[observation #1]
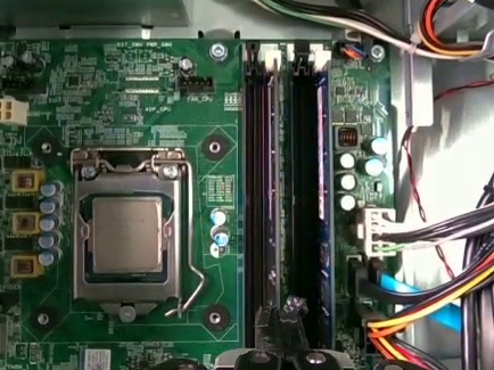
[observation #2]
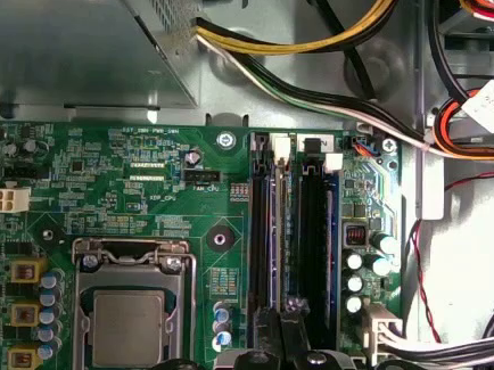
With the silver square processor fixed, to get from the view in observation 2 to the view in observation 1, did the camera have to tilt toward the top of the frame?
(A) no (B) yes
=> A
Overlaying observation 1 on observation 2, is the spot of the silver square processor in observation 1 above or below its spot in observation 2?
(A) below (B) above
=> B
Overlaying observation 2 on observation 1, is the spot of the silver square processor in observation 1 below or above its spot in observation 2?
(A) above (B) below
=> A
